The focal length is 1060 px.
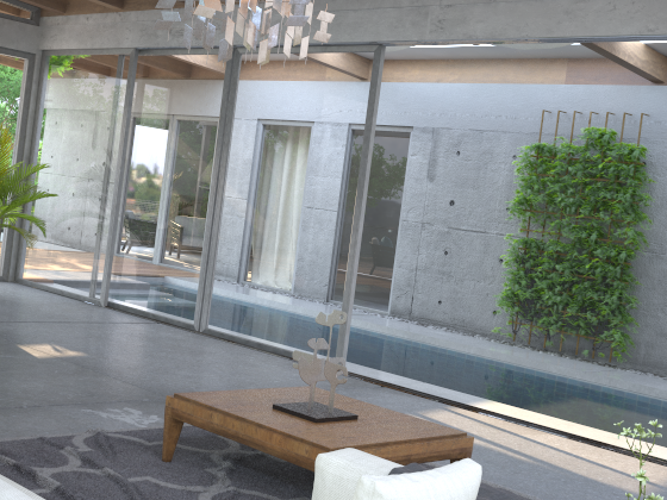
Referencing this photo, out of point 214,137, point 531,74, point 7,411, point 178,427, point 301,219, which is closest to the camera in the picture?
point 178,427

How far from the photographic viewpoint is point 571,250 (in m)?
11.9

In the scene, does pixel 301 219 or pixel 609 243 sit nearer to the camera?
pixel 301 219

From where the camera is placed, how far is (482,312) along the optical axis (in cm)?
1287

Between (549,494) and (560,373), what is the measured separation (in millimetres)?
5455

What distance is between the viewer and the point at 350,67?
8.94 m

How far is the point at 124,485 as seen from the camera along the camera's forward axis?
15.4 feet

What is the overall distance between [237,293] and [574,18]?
4.01 metres

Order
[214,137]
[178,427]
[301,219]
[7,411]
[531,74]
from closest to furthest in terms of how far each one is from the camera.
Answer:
[178,427] < [7,411] < [301,219] < [214,137] < [531,74]

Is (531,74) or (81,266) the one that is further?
(531,74)

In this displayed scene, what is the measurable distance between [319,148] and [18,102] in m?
4.63

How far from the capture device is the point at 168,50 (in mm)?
10615

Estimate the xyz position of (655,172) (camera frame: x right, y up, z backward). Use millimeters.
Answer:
(3428, 839, -11502)

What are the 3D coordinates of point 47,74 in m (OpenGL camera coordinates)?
(-3.32, 2.04, -11.99)

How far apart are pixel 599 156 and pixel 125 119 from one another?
5.15m

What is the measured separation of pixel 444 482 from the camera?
305 cm

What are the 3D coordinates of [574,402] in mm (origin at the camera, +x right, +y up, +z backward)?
(2060, -1307, -9279)

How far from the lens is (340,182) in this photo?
353 inches

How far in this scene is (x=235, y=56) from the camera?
9.93 m

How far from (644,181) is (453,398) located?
14.5 ft

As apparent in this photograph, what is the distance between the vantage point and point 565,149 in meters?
11.9

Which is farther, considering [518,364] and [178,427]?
[518,364]

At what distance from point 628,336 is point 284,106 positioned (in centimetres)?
463
